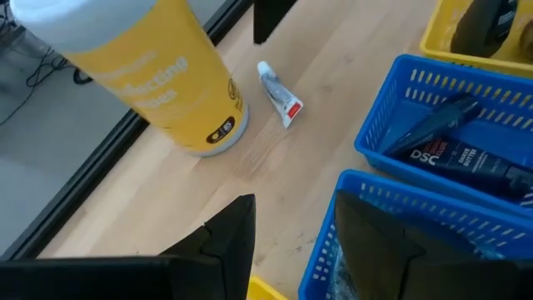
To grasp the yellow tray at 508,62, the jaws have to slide right.
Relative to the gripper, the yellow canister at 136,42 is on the left.
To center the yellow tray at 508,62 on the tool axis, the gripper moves 19.7cm right and 5.0cm up.
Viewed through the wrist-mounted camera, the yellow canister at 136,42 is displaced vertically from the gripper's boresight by 6.4cm up.
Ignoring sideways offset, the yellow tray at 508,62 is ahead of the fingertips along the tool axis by 14.8cm.
